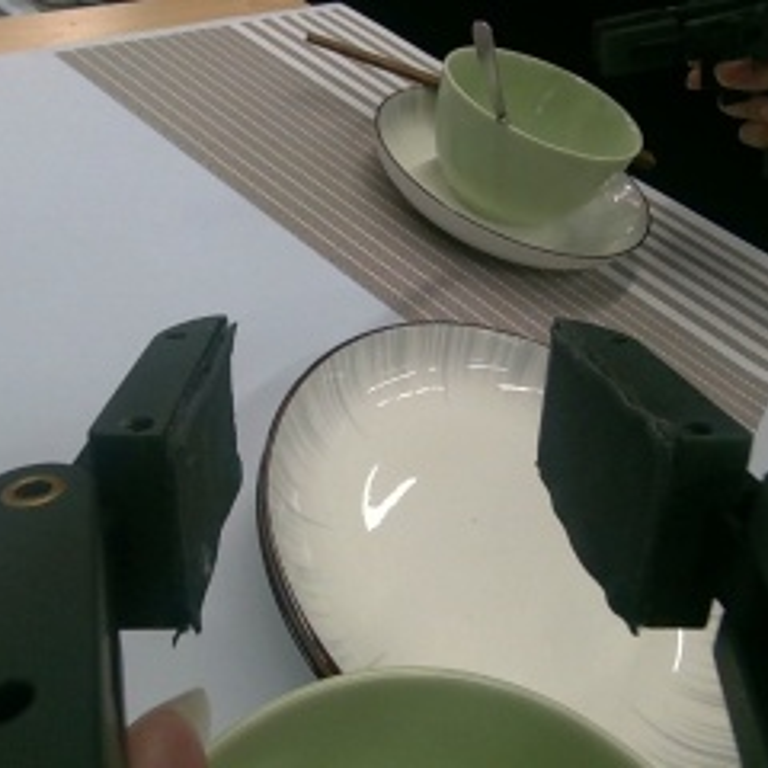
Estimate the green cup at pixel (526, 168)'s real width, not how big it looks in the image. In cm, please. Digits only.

11.9

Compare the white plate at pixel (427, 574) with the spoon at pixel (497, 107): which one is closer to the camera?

white plate

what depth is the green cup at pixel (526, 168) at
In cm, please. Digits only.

36.9

